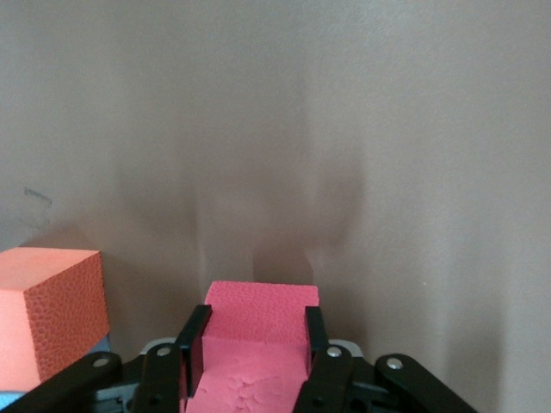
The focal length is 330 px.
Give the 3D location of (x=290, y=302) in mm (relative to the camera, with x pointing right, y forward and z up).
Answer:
(6, 166, -46)

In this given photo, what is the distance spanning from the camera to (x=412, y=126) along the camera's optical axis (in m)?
0.178

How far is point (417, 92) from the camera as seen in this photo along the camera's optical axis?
17.4cm

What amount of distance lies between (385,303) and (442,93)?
0.401ft

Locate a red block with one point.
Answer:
[258, 319]

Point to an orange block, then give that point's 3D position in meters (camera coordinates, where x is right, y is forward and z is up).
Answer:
(47, 310), at (-0.123, 0.176, -0.053)

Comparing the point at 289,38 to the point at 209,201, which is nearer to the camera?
the point at 289,38

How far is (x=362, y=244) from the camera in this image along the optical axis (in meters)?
0.195

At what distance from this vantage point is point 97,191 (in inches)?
8.24

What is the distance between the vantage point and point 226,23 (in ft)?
0.587

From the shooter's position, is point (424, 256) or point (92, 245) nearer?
point (424, 256)

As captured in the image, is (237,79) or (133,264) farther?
(133,264)

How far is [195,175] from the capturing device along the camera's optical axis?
19.9cm

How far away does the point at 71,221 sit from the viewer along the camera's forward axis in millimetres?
216

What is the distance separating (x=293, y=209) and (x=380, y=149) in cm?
5.9

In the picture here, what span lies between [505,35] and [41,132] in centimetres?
26.6

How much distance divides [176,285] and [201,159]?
0.084 m

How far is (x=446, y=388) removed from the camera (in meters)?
0.097

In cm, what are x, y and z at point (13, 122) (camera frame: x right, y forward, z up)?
(-16.5, 20.6, 5.5)
